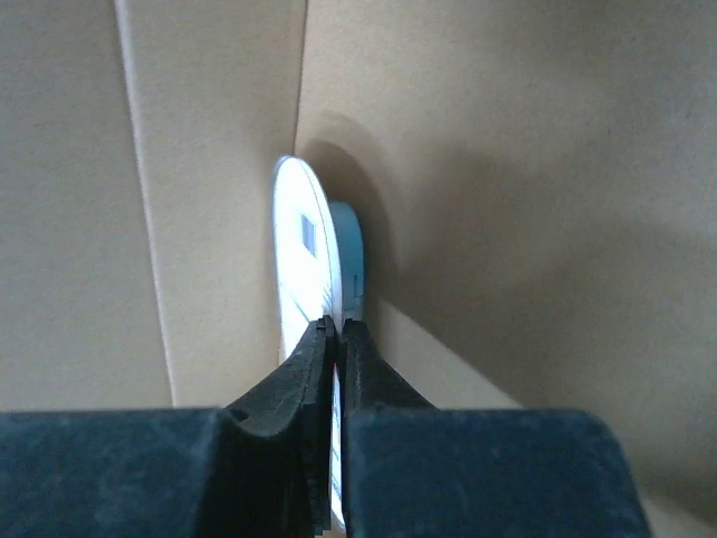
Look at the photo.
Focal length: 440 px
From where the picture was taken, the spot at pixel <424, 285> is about 15 cm away.
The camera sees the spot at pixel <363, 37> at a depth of 13 cm.
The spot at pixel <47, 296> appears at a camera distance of 13 cm.
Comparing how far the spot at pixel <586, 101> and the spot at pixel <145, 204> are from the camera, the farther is the spot at pixel <145, 204>.
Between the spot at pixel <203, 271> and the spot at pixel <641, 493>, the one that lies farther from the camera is the spot at pixel <203, 271>.
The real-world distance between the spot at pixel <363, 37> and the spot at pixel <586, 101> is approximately 7 cm.
